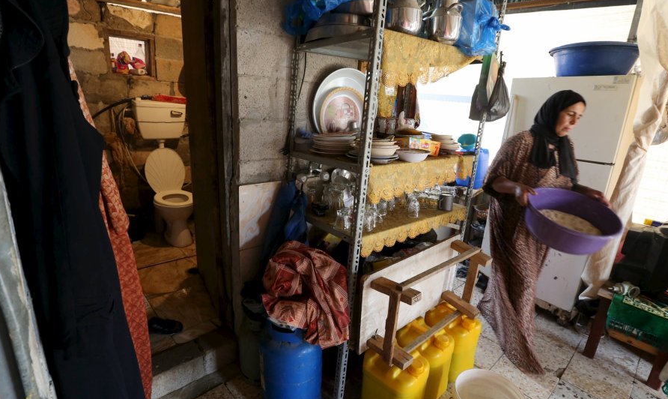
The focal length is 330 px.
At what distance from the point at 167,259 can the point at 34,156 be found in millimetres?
2299

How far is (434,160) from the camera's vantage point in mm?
1571

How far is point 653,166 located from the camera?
85.7 inches

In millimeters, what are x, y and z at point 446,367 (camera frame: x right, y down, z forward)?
(557, 829, 1642)

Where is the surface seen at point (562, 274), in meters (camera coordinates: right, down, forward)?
(1.54, 0.50, 2.24)

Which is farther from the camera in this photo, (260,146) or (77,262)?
(260,146)

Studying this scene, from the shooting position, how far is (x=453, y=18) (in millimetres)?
1315

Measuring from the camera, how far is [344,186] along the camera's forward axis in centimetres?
160

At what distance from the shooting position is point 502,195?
1756 mm

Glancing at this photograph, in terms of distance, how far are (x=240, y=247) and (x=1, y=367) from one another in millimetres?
1076

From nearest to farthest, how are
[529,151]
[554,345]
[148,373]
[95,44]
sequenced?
[148,373] → [529,151] → [554,345] → [95,44]

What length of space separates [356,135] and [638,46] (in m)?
1.57

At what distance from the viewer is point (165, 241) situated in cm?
295

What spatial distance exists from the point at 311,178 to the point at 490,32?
105 centimetres

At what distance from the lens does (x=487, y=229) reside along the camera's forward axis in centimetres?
247

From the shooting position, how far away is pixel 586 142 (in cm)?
198

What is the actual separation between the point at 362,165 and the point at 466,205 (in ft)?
3.23

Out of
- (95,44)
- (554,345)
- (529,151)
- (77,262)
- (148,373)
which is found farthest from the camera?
(95,44)

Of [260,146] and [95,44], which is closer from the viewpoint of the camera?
[260,146]

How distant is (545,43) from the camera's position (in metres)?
2.34

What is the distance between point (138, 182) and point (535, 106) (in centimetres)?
349

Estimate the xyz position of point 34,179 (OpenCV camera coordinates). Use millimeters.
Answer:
(-540, -36, 578)

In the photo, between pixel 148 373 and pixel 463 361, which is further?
pixel 463 361
